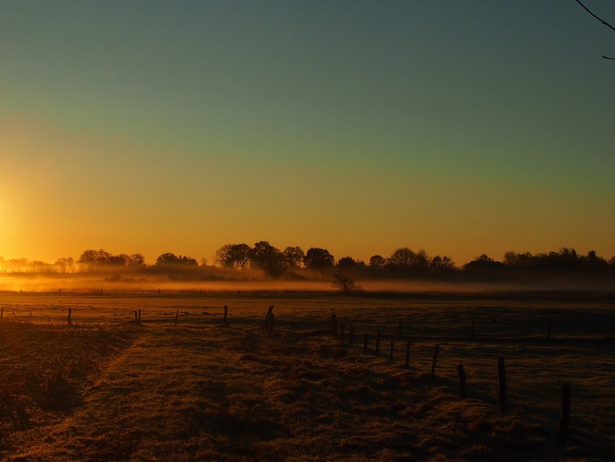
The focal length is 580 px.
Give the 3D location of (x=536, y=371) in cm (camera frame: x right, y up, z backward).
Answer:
(1130, -693, -2802)

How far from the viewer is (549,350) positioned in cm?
3778

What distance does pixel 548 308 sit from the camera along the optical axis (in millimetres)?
60273

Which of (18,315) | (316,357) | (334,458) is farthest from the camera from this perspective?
(18,315)

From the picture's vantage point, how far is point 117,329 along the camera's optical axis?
139ft

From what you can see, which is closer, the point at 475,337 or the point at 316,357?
the point at 316,357

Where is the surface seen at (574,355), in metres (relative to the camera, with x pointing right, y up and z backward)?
(16.55, -7.73, -35.04)

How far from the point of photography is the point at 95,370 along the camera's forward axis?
25.5m

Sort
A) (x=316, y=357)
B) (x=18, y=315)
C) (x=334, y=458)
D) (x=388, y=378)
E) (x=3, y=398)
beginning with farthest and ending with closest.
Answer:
(x=18, y=315)
(x=316, y=357)
(x=388, y=378)
(x=3, y=398)
(x=334, y=458)

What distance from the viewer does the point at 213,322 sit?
178 feet

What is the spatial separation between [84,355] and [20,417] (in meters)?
11.8

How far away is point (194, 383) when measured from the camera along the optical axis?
22145 mm

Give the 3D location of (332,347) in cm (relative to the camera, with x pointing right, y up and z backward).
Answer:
(147, -671, -3325)

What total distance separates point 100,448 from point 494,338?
35368 millimetres

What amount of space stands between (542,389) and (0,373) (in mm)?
21476

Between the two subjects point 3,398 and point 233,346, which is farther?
point 233,346

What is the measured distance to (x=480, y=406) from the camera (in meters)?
18.3

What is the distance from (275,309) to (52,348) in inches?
1576

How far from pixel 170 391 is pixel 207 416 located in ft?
12.6

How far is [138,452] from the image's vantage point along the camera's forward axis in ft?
46.7

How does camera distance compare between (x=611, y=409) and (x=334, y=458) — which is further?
(x=611, y=409)

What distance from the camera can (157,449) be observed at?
1456 cm

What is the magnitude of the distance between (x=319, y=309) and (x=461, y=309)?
1666cm
